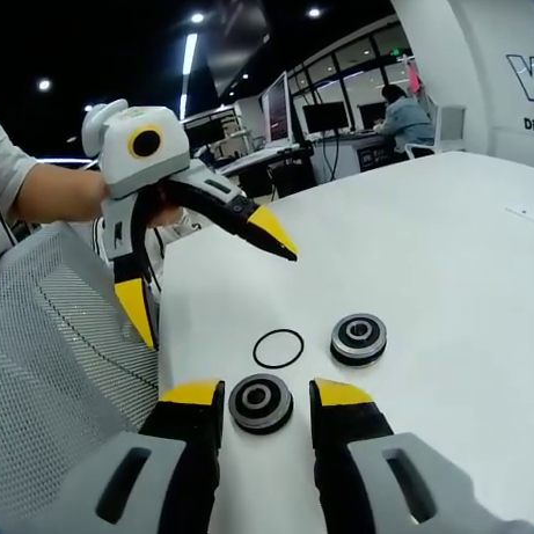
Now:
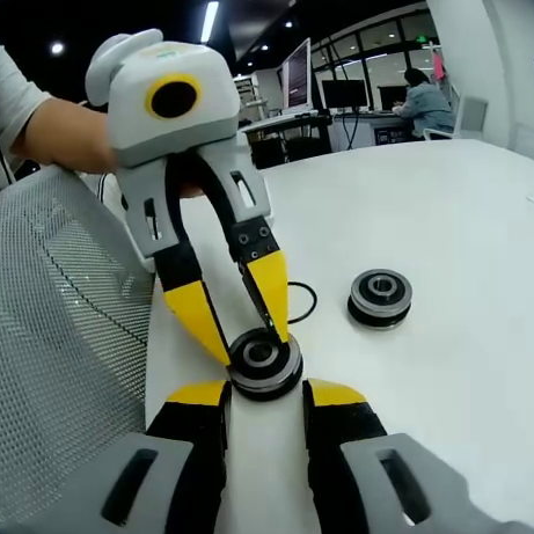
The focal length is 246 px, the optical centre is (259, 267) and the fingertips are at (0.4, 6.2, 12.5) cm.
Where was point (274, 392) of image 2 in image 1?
[271, 427]
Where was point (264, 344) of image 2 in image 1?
[259, 389]
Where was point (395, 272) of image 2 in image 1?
[371, 315]
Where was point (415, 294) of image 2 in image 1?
[390, 331]
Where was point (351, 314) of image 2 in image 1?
[334, 357]
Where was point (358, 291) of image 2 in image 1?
[337, 337]
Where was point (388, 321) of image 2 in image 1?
[368, 359]
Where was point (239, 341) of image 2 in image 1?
[238, 387]
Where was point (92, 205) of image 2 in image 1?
[92, 260]
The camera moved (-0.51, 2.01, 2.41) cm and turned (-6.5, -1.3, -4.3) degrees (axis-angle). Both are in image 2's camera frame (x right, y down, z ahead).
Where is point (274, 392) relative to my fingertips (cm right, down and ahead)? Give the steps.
In image 1: (271, 427)
Lens distortion: too large to triangulate
Depth by eye ≈ 11.7 cm
Right of the camera ≈ 0.8 cm
Down from the camera ≈ 6.6 cm
Offset = (right, down, depth) - fingertips = (0.8, 6.6, 11.7) - (0.4, 6.2, 12.5) = (0.4, 0.4, -0.8) cm
Would closing now pinch that exact spot? yes
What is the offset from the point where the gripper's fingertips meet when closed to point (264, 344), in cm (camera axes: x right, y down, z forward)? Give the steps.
In image 1: (259, 389)
Lens distortion: too large to triangulate
Depth by eye ≈ 13.3 cm
Right of the camera = (x - centre x) × depth / focal length = (264 - 259) × 13.3 / 246 = 0.3 cm
Down from the camera = (y - centre y) × depth / focal length = (344 - 267) × 13.3 / 246 = 4.2 cm
Offset = (right, down, depth) - fingertips = (0.3, 4.2, 13.3) - (0.4, 6.2, 12.5) = (-0.1, -2.0, 0.8) cm
Would closing now pinch that exact spot? no
